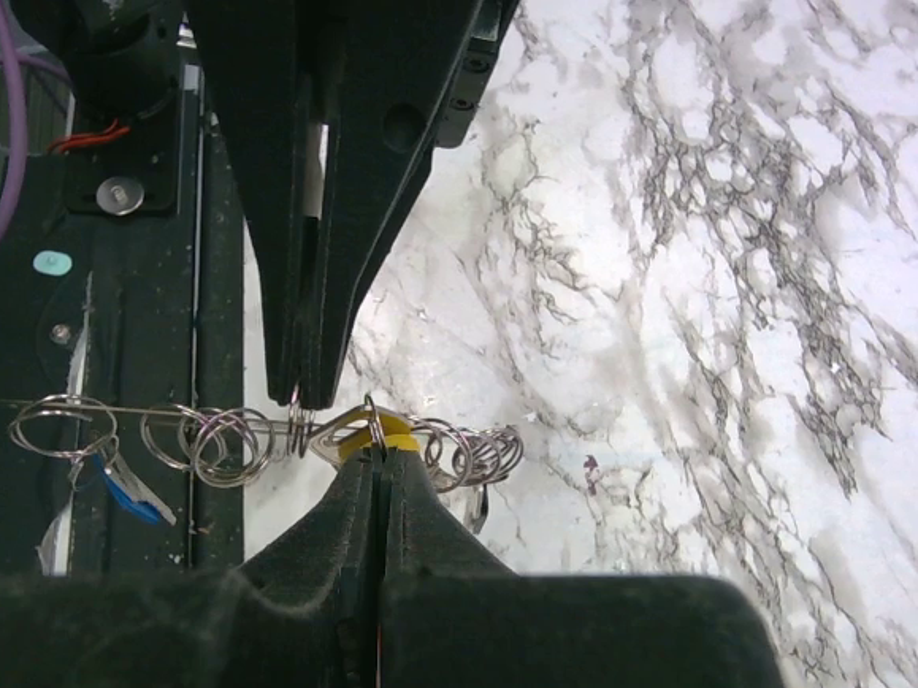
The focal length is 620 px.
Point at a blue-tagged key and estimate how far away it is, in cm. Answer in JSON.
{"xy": [127, 489], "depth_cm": 34.6}
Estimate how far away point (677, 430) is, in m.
0.40
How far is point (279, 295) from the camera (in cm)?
14.2
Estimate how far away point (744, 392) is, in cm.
41.2
